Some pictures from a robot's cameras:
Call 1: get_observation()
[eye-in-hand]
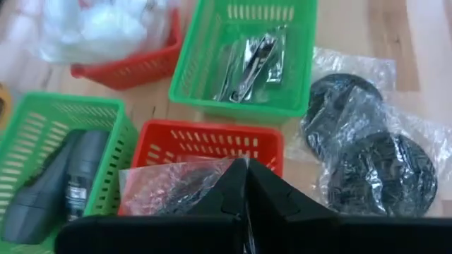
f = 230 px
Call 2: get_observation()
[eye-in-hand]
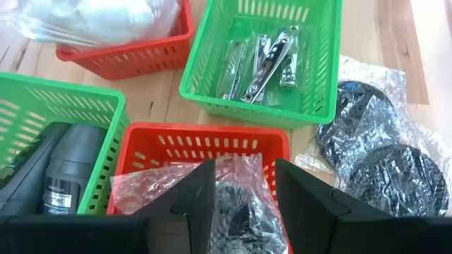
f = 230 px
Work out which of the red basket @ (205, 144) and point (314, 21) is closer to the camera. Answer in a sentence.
Comparing the red basket @ (205, 144) with point (314, 21), the nearer to the camera is the red basket @ (205, 144).
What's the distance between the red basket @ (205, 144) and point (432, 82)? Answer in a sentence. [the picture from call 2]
From the red basket @ (205, 144) to point (432, 82) it is 9.4 in.
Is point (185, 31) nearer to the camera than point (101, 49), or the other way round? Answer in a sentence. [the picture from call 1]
Measured from the camera, the closer of point (101, 49) and point (185, 31) is point (101, 49).
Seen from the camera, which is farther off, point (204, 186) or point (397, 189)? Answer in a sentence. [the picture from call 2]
From the camera's viewpoint, the farther of point (204, 186) and point (397, 189) is point (397, 189).
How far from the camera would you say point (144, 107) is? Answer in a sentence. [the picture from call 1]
The photo places point (144, 107) at a depth of 10.2 in.
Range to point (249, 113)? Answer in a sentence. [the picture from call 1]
Point (249, 113) has a depth from the camera of 7.6 in.
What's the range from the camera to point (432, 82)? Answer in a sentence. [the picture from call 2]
Point (432, 82) lies at roughly 9.0 in from the camera.
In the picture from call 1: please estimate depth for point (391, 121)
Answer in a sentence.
Point (391, 121) lies at roughly 8.3 in from the camera.
